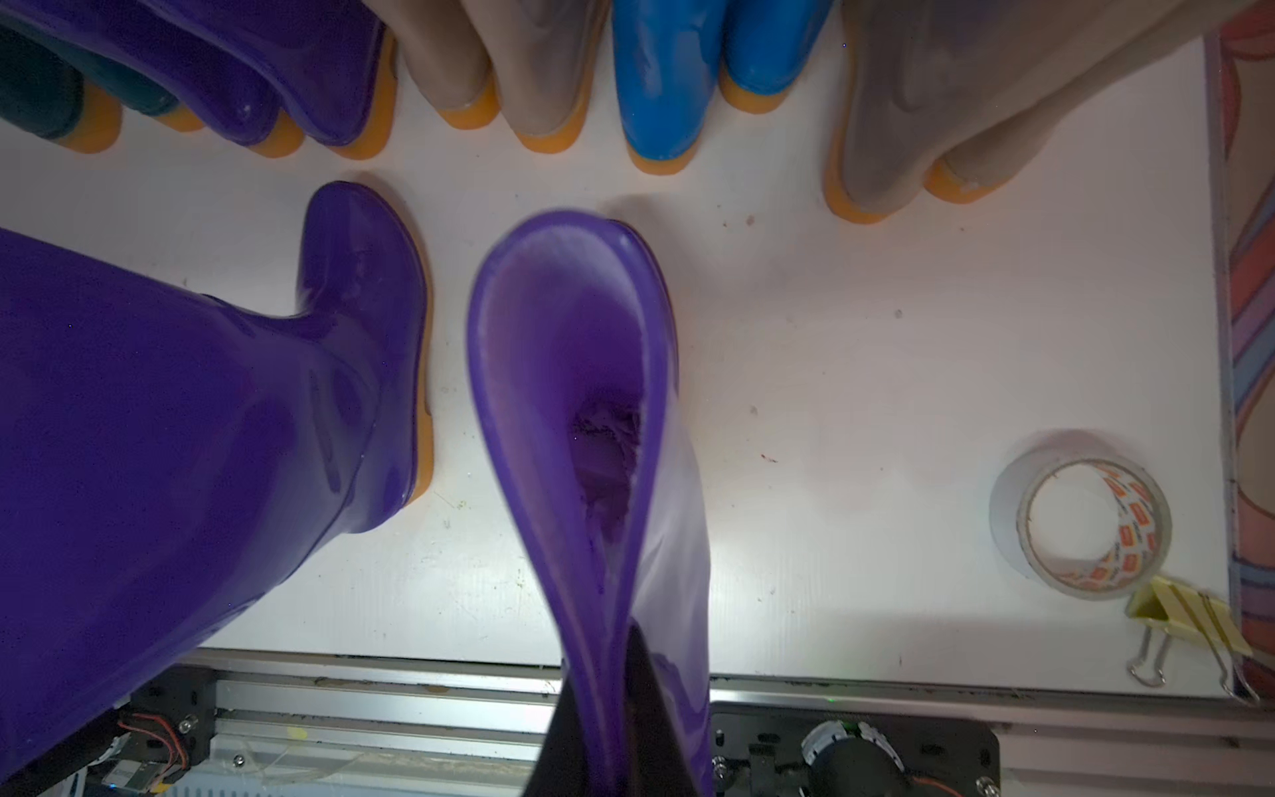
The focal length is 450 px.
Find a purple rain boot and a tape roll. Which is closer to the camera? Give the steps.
Purple rain boot: pixel (214, 436), depth ~ 17.1 cm
Tape roll: pixel (1109, 576), depth ~ 30.1 cm
Compare the depths: 17.1 < 30.1
Closer to the camera: purple rain boot
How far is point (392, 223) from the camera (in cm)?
34.9
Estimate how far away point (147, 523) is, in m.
0.143
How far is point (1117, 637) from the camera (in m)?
0.311
